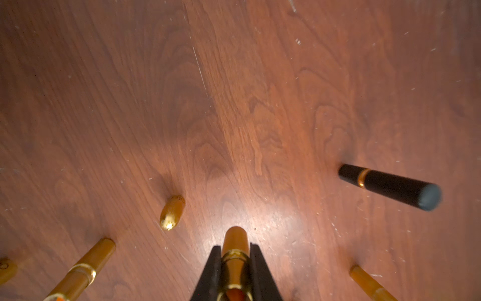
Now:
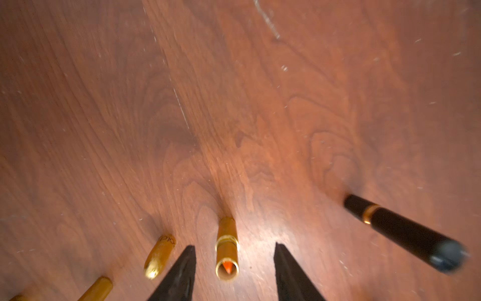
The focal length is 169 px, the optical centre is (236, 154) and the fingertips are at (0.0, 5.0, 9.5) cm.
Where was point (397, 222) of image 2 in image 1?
[388, 179]
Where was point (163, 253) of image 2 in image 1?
[177, 207]
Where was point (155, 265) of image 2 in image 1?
[172, 217]
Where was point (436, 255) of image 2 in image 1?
[421, 198]
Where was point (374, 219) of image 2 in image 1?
[367, 180]
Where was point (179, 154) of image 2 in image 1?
[194, 114]
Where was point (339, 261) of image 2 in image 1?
[331, 223]
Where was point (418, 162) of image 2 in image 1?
[398, 140]
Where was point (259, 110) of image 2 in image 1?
[273, 79]
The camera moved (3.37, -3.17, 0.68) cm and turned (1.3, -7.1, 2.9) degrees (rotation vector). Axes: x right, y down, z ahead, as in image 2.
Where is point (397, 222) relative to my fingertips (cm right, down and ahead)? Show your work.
Match in image 1: (388, 179)
Lens distortion: small
With the camera's turn undone = (388, 179) rotated by (-1.3, 7.1, -2.9) degrees = (433, 177)
Shift in y = 177 - 222 = -45 px
Pixels from centre = 177 - 154 = 23 px
Depth = (focal length * move down - pixels from centre * move ahead) / shift = (169 * (-3.17) - 23 * 0.68) / (-45) = (-535.73 - 15.64) / (-45) = -551.37 / (-45) = 12.3 cm
Right of the camera: about 11.7 cm
Down from the camera: about 4.6 cm
From the fingertips = (right, down, depth) - fingertips = (11.7, 4.6, 12.3) - (0.0, 5.0, 9.5) = (11.7, -0.4, 2.8) cm
Between the fingers? no
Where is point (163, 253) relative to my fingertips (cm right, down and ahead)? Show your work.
Match in image 1: (177, 207)
Lens distortion: small, but non-square pixels can throw off triangulation
Depth by eye: about 15.2 cm
Right of the camera: about -6.6 cm
Down from the camera: about 8.3 cm
From the fingertips = (right, down, depth) - fingertips = (-6.6, 8.3, 15.2) - (0.0, 5.0, 9.5) = (-6.6, 3.3, 5.7) cm
Between the fingers? no
